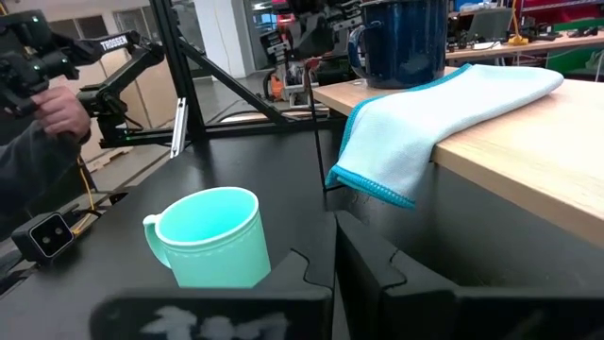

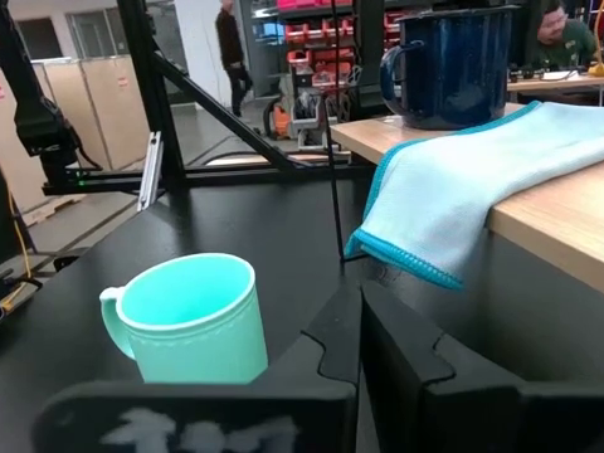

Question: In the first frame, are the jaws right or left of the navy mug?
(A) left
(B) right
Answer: A

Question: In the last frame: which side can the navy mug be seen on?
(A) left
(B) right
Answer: B

